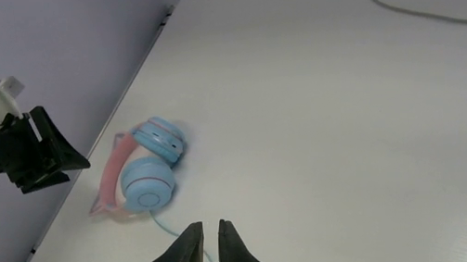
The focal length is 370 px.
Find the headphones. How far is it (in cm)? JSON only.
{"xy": [138, 170], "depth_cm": 53.7}
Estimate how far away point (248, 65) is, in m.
0.631
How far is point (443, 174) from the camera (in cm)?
38.7
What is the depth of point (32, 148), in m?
0.515
